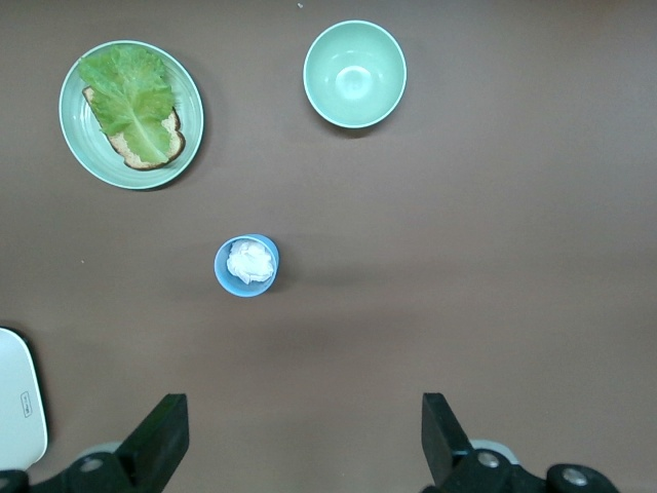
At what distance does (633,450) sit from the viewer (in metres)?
0.668

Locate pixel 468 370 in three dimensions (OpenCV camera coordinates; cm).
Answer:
(22.2, 19.3, 64.1)

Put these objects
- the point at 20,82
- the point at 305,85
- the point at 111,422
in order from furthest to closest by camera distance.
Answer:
the point at 111,422 > the point at 20,82 > the point at 305,85

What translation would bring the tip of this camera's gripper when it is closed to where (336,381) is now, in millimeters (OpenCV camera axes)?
(18, 149, 477)

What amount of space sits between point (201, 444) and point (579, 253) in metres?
0.681

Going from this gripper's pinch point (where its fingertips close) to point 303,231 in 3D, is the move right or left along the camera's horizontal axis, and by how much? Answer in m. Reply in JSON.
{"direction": "left", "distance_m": 0.033}

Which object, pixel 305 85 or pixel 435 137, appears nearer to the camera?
pixel 305 85

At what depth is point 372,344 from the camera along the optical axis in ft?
2.075

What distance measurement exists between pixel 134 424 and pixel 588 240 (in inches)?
30.83

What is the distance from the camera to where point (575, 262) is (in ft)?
2.020

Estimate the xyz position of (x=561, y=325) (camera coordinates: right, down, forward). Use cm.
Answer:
(36.7, 11.9, 63.2)

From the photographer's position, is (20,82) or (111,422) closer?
(20,82)

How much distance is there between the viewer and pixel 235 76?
0.568 meters

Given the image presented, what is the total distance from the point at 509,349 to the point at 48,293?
73.3cm

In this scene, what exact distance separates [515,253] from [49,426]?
80.1cm

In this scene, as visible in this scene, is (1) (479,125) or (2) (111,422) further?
(2) (111,422)

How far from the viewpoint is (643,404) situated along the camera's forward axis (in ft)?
2.149

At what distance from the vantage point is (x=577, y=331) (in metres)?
0.633

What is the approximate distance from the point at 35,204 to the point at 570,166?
80.5cm

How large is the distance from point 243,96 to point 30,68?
0.305 meters

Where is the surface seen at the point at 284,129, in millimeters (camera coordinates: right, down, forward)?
(-68, -176, 580)

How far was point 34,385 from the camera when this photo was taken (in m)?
0.614

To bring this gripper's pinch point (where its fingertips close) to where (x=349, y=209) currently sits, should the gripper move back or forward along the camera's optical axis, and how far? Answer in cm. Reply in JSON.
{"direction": "forward", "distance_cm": 43.5}

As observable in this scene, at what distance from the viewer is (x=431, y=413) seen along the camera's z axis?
13.3cm

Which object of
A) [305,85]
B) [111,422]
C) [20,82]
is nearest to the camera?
[305,85]

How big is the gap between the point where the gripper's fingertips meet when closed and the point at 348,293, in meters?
0.456

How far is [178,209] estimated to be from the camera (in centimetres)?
59.6
